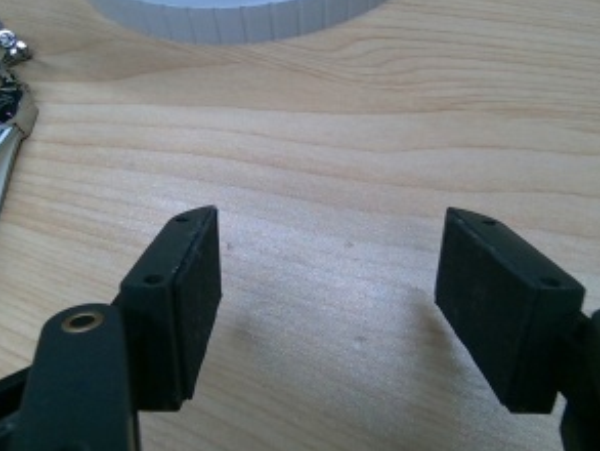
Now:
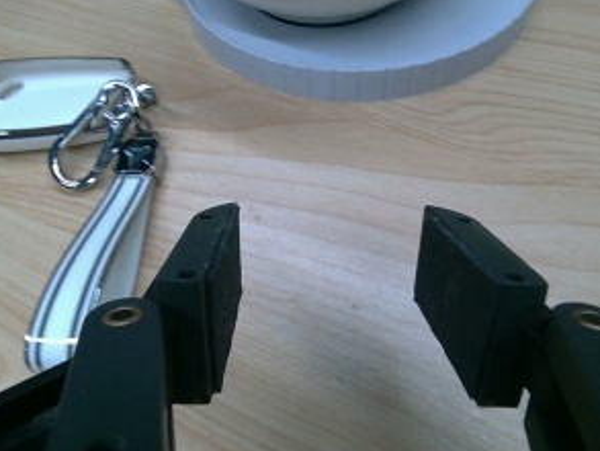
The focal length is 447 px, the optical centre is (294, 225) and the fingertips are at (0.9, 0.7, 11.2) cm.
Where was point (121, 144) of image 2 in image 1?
out of view
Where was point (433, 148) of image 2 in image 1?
[323, 83]
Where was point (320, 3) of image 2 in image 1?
out of view
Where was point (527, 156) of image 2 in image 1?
[420, 85]
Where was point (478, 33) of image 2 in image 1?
out of view
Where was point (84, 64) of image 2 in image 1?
out of view
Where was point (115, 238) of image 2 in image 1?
out of view
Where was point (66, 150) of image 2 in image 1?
out of view
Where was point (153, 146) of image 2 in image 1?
[18, 97]
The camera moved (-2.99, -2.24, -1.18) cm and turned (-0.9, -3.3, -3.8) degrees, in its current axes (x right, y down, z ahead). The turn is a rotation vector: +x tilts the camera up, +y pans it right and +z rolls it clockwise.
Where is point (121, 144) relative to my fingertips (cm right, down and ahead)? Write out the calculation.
Same point in image 1: out of view, so can't triangulate
Estimated depth ≈ 16.7 cm
Right of the camera = (x - centre x) × depth / focal length = (121 - 294) × 16.7 / 447 = -6.5 cm
Down from the camera = (y - centre y) × depth / focal length = (144 - 225) × 16.7 / 447 = -3.0 cm
From the fingertips = (right, down, depth) - fingertips = (-6.5, -3.0, 16.7) - (0.9, 0.7, 11.2) = (-7.4, -3.7, 5.5) cm
Would closing now pinch that exact spot? no
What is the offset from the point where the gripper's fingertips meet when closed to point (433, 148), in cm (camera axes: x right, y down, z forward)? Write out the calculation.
Same point in image 1: (323, 83)
Lens distortion: small
Corrected for the turn = (323, 83) rotated by (0.9, 3.3, 3.8) degrees = (359, 77)
Shift in x = 359 - 433 = -74 px
Pixels from centre = 359 - 294 = 65 px
Depth = (focal length × move right - pixels from centre × move ahead) / shift = (447 × (-2.99) - 65 × (-1.18)) / (-74) = (-1336.53 - (-76.7)) / (-74) = -1259.83 / (-74) = 17.0 cm
Right of the camera = (x - centre x) × depth / focal length = (433 - 294) × 17.0 / 447 = 5.3 cm
Down from the camera = (y - centre y) × depth / focal length = (148 - 225) × 17.0 / 447 = -2.9 cm
From the fingertips = (right, down, depth) - fingertips = (5.3, -2.9, 17.0) - (0.9, 0.7, 11.2) = (4.4, -3.6, 5.8) cm
Would closing now pinch that exact spot? no
